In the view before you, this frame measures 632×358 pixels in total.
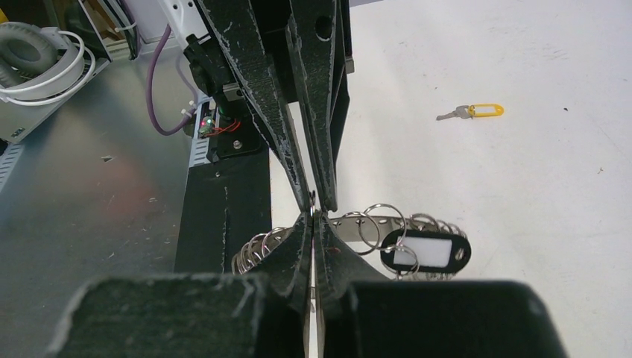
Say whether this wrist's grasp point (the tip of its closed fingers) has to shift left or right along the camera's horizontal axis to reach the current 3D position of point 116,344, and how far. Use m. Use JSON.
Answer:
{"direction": "left", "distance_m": 0.017}

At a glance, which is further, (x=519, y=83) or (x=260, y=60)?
(x=519, y=83)

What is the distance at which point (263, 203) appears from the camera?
434 mm

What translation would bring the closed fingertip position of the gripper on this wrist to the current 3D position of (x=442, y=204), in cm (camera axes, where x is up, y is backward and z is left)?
(-1.0, -24.0, -15.4)

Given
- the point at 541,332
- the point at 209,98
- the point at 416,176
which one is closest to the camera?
the point at 541,332

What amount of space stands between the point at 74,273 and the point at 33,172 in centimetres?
24.7

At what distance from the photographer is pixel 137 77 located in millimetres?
653

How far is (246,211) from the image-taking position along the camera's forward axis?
1.412ft

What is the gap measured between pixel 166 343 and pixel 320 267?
2.28 inches

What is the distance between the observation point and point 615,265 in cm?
31.9

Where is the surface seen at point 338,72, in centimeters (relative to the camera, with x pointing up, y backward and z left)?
(5.3, -15.5, -1.1)

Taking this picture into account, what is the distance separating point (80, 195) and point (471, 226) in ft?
1.85

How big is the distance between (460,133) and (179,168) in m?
0.42

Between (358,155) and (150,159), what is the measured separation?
1.087 ft

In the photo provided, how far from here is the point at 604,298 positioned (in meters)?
0.30

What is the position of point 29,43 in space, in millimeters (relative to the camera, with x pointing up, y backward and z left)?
(279, -646, 581)

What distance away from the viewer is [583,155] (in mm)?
396

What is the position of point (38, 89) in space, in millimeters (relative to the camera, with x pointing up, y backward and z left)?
(168, -582, 509)

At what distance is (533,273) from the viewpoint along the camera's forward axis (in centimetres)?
32.7

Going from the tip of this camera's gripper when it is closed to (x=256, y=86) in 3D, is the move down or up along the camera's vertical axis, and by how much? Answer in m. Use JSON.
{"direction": "up", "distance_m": 0.059}

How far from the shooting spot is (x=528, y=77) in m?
0.49

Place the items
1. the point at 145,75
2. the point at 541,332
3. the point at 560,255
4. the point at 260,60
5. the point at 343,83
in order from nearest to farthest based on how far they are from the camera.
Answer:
the point at 541,332, the point at 260,60, the point at 343,83, the point at 560,255, the point at 145,75

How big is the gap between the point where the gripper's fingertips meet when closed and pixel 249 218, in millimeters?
290

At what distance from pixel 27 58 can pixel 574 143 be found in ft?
3.25

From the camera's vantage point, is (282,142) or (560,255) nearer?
(282,142)

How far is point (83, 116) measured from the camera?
23.89 inches
